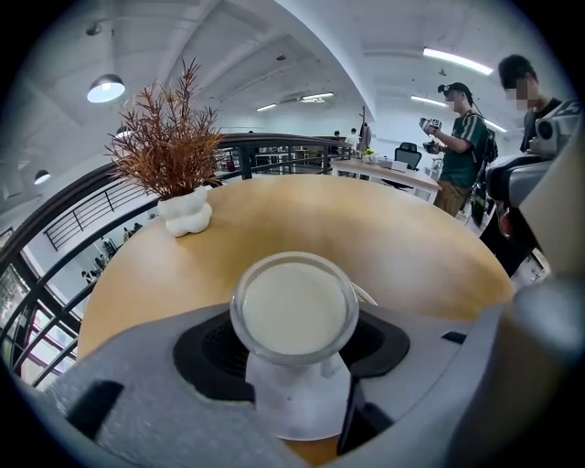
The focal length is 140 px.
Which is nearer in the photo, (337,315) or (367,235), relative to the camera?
(337,315)

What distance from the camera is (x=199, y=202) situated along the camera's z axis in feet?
0.757

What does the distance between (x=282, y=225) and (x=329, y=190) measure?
0.287 m

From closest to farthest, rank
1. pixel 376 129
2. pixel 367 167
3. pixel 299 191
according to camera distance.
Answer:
pixel 299 191 < pixel 367 167 < pixel 376 129

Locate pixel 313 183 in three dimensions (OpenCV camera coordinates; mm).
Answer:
(85, -206, 564)

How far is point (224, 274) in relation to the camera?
167 mm

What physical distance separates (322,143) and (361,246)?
1.695m

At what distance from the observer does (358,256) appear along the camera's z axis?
0.191m

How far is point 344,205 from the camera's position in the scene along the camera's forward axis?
358mm

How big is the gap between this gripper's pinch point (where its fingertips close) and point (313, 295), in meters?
0.046

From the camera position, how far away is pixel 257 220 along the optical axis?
11.32 inches

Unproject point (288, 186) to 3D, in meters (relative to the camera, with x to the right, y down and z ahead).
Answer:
(-0.018, -0.171, 0.510)

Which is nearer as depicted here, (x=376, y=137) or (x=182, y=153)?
(x=182, y=153)

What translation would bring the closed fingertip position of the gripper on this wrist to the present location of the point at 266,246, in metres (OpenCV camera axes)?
(-0.050, -0.030, 0.105)

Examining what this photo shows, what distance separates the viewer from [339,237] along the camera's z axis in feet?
0.766

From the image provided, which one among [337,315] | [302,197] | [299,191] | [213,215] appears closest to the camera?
[337,315]

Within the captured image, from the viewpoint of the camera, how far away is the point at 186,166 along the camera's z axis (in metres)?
0.178

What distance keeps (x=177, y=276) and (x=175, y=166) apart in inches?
6.48

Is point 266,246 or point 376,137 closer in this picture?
point 266,246

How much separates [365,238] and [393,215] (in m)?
0.164

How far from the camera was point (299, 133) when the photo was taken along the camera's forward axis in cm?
515.6

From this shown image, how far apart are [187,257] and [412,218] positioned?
1.649 ft

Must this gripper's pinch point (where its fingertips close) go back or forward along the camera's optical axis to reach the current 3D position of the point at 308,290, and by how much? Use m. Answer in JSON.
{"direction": "back", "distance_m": 0.039}

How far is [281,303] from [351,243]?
0.599 feet

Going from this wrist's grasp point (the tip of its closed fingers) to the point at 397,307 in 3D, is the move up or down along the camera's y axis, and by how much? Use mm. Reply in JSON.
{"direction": "down", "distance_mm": 30}

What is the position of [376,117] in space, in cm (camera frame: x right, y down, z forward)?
(328.0, -453.0, 402.6)

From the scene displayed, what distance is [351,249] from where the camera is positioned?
0.669 ft
